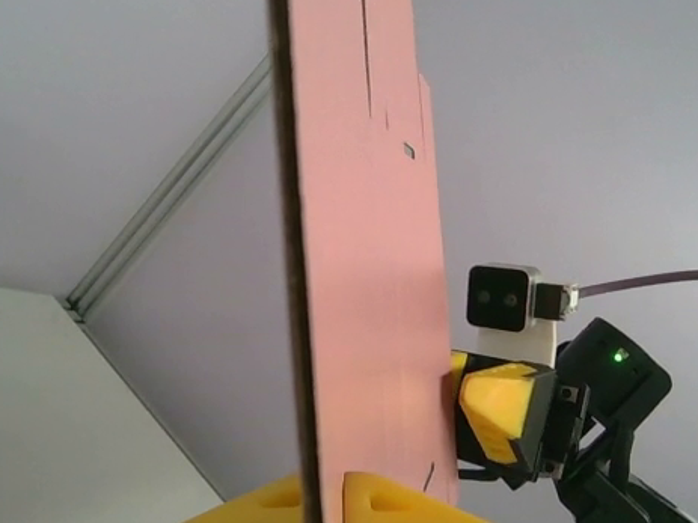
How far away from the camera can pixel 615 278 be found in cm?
71.8

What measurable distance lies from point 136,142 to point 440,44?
1.438 feet

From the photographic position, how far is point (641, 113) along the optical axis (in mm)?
734

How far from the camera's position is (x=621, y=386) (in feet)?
1.271

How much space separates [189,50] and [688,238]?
658 mm

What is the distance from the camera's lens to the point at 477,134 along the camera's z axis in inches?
31.10

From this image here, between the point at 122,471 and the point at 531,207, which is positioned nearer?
the point at 122,471

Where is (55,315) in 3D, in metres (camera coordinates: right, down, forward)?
(-0.413, 0.076, 0.815)

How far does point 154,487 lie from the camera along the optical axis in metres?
0.652

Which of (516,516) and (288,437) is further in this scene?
(288,437)

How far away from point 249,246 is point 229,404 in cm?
23.3

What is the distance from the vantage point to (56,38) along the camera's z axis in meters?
0.618

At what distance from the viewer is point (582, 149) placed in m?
0.749

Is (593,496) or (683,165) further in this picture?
(683,165)

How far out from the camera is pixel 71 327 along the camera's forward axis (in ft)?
2.692

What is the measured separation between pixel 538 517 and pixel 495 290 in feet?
1.514

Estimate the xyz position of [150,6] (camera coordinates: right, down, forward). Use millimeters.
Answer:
(-228, -291, 678)
